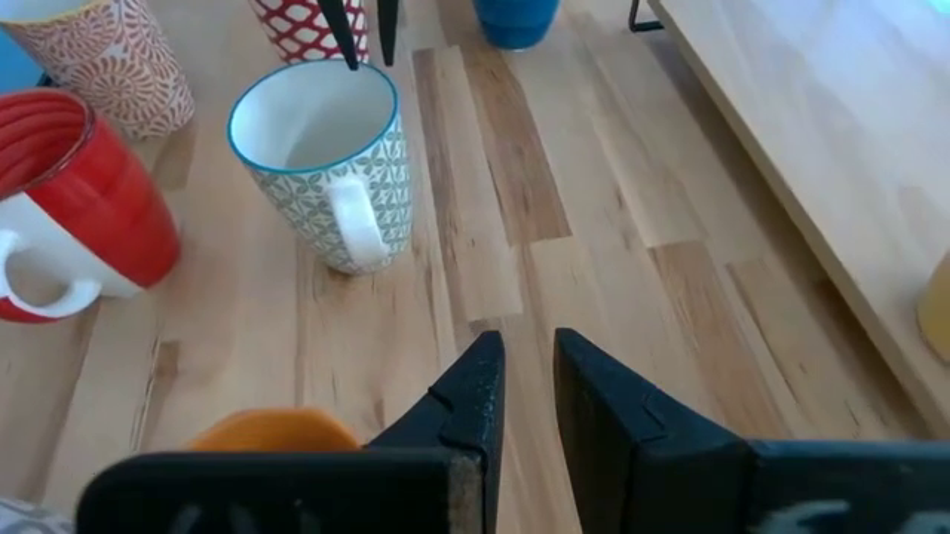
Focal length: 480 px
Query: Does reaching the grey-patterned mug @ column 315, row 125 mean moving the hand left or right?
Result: Left, judging by the image.
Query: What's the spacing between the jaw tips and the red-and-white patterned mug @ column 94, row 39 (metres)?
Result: Around 0.373m to the red-and-white patterned mug @ column 94, row 39.
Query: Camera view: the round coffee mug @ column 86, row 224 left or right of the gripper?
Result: Left, as far as I can tell.
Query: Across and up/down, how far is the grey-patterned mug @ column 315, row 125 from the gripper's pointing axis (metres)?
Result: Move 0.109m left and 0.035m up.
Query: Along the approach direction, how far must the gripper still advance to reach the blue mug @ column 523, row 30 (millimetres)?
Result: Close to 364mm.
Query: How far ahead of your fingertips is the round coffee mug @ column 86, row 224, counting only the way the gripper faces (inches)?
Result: 5.6in more.
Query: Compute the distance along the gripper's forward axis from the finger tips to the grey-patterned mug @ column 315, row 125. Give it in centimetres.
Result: The grey-patterned mug @ column 315, row 125: 19.4cm.
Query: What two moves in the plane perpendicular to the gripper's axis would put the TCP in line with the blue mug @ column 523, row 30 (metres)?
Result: You'd move 0.022m right and 0.102m up.
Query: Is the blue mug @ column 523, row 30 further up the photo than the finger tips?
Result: Yes.
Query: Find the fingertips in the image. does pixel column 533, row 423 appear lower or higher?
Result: In the image, pixel column 533, row 423 appears lower than the fingertips.
